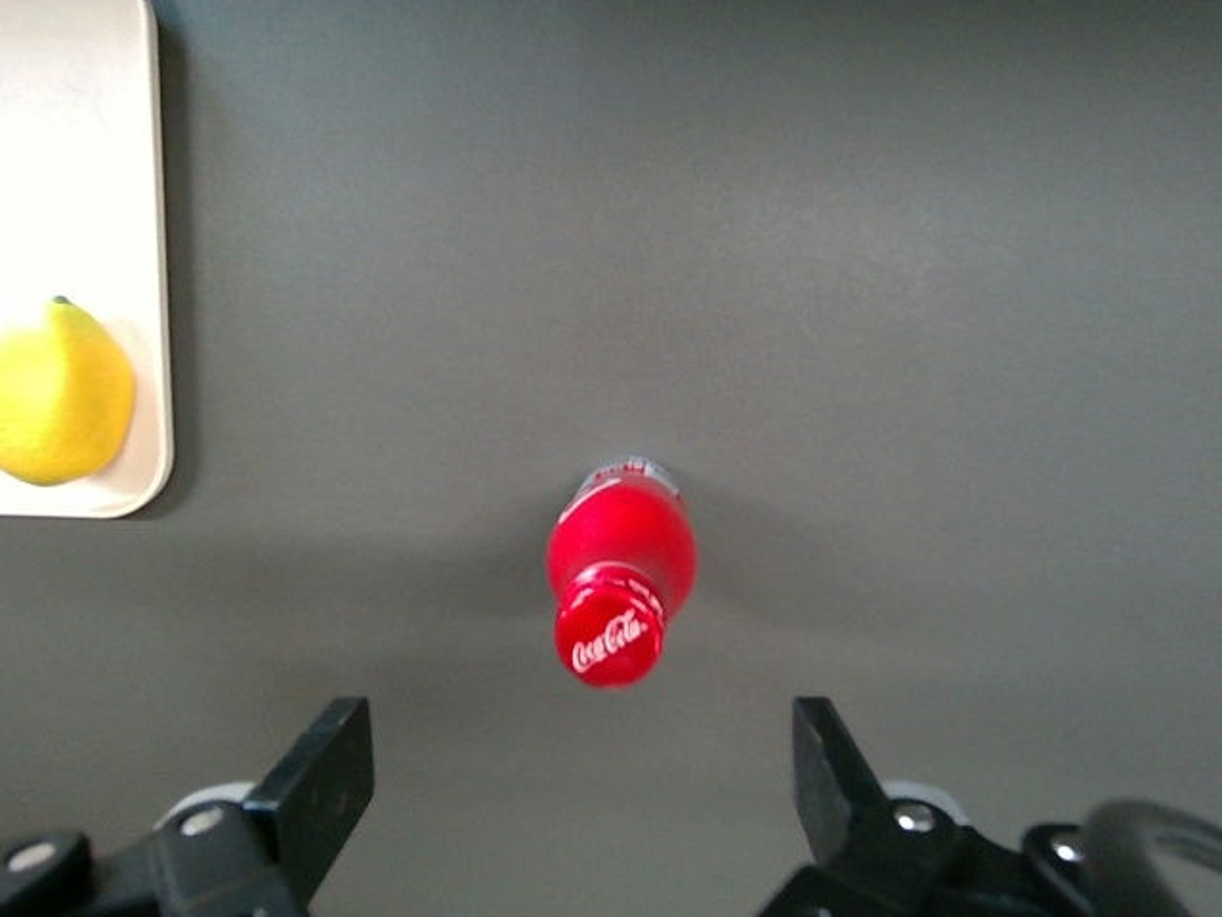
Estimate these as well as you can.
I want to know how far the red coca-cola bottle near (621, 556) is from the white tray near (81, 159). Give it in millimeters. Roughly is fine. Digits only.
330

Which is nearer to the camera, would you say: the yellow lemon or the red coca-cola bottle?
red coca-cola bottle

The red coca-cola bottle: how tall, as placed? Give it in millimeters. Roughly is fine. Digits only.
174

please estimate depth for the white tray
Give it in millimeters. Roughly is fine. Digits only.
341

